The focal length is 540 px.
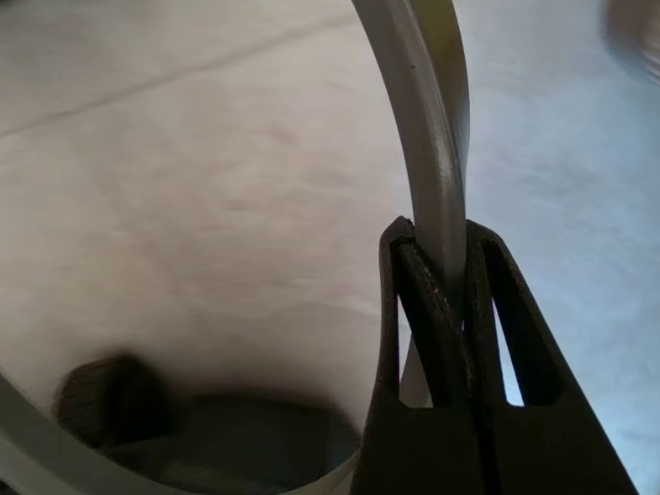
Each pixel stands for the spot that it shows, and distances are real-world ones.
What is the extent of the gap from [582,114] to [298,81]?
11.52 inches

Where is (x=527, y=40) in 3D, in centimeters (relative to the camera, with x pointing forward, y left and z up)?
(50.0, -19.0, 20.0)

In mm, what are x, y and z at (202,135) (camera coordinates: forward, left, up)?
(554, 123, 109)

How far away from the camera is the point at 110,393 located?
0.62 meters

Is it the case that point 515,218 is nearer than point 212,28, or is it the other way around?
point 212,28

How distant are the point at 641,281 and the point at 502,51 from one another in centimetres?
35.5

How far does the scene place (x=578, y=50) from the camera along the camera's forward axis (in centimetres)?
50.4

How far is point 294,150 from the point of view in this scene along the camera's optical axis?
56.1 centimetres

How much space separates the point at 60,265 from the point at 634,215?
654mm

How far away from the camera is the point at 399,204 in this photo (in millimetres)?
592

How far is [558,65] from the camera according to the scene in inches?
20.12

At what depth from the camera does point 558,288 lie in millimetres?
647

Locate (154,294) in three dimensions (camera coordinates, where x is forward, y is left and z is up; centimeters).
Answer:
(65.4, 19.9, -5.4)

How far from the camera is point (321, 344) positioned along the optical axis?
0.70 meters

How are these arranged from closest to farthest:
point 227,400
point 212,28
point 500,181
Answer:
point 212,28
point 500,181
point 227,400

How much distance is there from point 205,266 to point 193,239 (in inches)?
1.43

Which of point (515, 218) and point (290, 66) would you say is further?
point (515, 218)

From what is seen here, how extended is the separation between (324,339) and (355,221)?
173 millimetres

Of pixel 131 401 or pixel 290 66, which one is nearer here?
pixel 290 66

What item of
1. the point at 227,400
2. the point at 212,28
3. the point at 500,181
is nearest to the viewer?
the point at 212,28

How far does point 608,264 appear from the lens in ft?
2.06

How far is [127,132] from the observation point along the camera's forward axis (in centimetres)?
55.3

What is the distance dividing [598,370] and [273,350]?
45.1 cm
